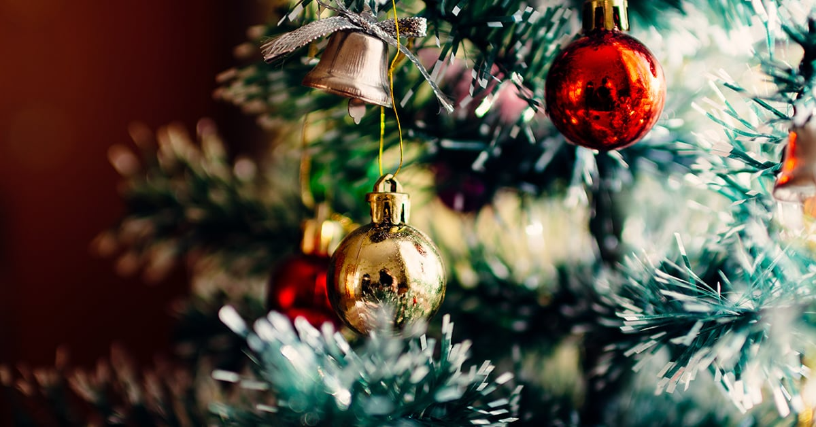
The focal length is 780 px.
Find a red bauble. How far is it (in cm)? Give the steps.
Pixel: (604, 90)
Edge pixels: (559, 130), (650, 52)
Size in the image = √((650 − 559)² + (130 − 52)²) = 120 px
Real size ≈ 3.9 cm
Depth = focal length × real size / size in the image = 780 × 3.9 / 120 = 25.4 cm
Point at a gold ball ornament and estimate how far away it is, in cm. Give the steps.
Pixel: (385, 267)
Edge pixels: (374, 328), (393, 177)
Size in the image = √((393 − 374)² + (328 − 177)²) = 152 px
Real size ≈ 5.0 cm
Depth = focal length × real size / size in the image = 780 × 5.0 / 152 = 25.7 cm
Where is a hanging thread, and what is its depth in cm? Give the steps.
Pixel: (305, 168)
Edge pixels: (303, 116), (307, 208)
Size in the image = √((307 − 303)² + (208 − 116)²) = 92 px
Real size ≈ 4.1 cm
Depth = focal length × real size / size in the image = 780 × 4.1 / 92 = 34.8 cm
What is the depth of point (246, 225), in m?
0.41
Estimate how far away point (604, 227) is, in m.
0.35
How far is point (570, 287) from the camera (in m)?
0.34
